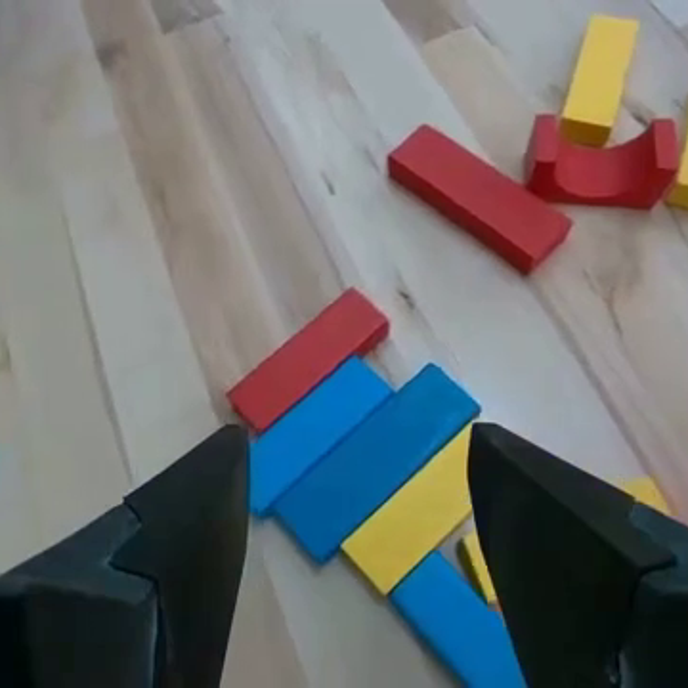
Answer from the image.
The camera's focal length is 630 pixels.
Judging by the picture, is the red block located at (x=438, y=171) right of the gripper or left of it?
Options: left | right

right

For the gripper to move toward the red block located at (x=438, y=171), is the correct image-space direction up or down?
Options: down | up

up

